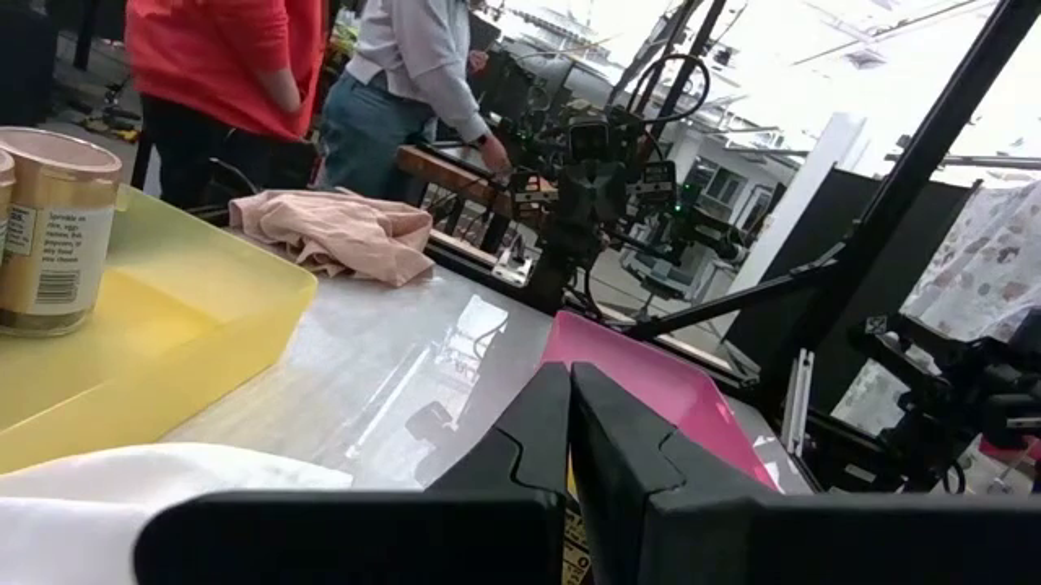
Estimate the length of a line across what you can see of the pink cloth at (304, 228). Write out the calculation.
Real size: about 23.2 cm
Endpoints: (231, 217), (424, 247)
Apparent size = sqrt((424 - 231)^2 + (247 - 217)^2) = 195 px
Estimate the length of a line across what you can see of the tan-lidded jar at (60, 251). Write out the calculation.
Real size: about 12.0 cm
Endpoints: (60, 135), (60, 333)
Apparent size = 333 - 135 = 198 px
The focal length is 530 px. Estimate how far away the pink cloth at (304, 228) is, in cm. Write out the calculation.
Depth = focal length * real size / apparent size = 530 * 23.2 / 195 = 63.1 cm
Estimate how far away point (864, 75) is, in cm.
400.2
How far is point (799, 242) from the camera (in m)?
3.76
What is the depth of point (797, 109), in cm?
424.4
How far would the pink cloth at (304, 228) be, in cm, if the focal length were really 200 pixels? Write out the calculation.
Depth = focal length * real size / apparent size = 200 * 23.2 / 195 = 23.8 cm
